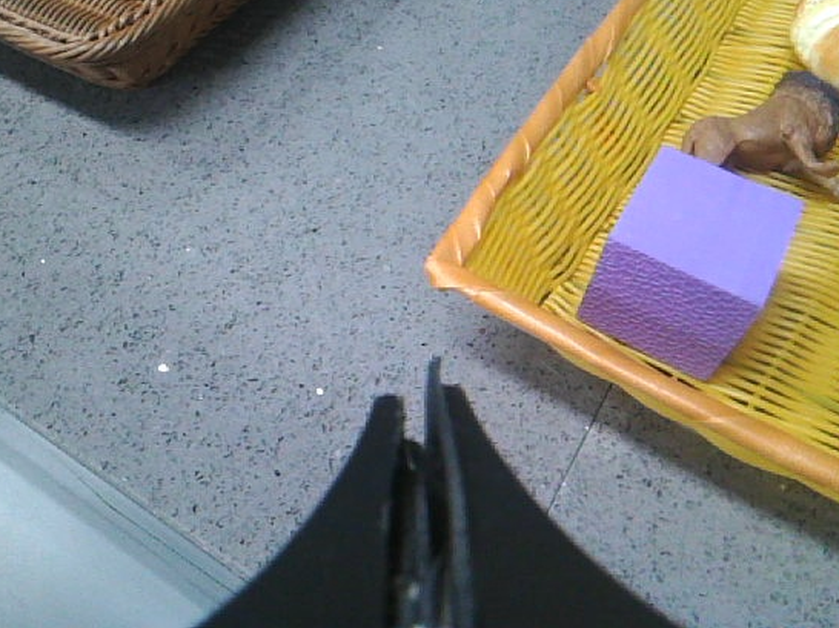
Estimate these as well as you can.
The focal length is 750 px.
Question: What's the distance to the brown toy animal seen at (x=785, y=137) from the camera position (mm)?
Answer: Roughly 374 millimeters.

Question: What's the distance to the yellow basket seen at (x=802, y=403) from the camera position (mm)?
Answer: Roughly 315 millimeters.

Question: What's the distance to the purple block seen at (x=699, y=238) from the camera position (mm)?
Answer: Roughly 290 millimeters.

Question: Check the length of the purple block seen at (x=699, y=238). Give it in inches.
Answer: Around 3.2 inches long.

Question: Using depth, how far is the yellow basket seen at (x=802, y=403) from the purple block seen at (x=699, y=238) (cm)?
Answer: It's about 8.9 centimeters.

